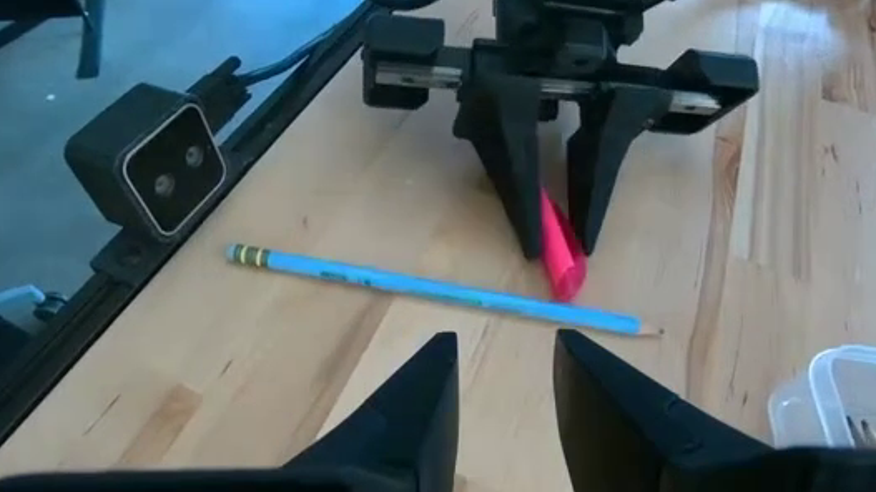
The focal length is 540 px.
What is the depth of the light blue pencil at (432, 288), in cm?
23.2
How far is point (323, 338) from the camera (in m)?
0.215
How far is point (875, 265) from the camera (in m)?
0.263
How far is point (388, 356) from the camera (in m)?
0.214
